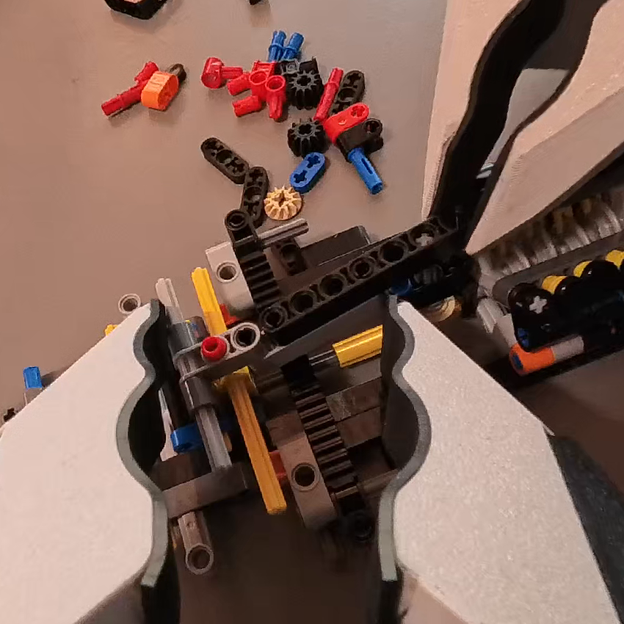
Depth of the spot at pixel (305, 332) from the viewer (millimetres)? 146 millimetres from the camera.
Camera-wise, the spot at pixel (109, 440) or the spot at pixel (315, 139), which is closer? Should be the spot at pixel (109, 440).
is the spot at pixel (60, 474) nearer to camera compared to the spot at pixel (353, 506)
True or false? true
